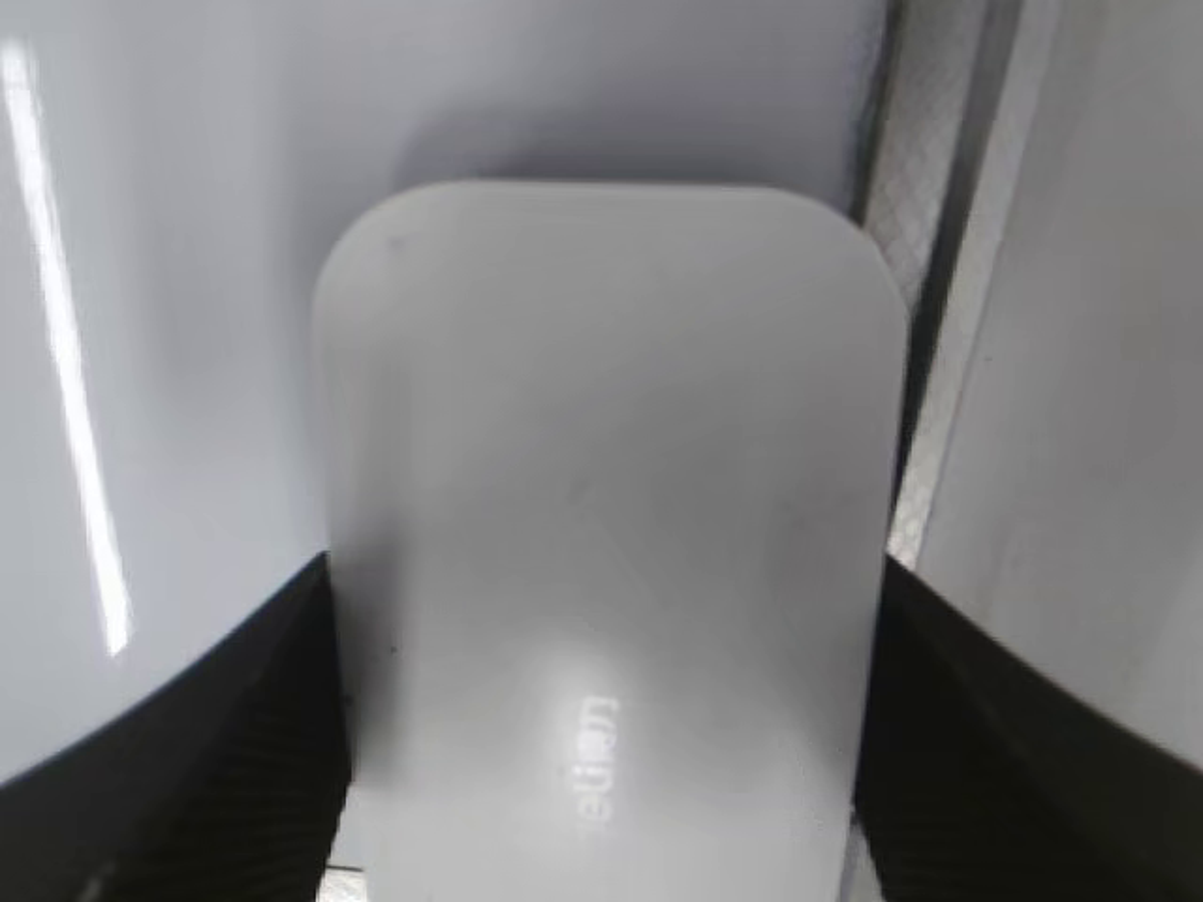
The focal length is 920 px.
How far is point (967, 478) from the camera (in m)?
0.139
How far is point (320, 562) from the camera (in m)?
0.111
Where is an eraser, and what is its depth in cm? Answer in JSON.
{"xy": [602, 545], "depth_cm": 9.7}
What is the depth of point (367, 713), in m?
0.104
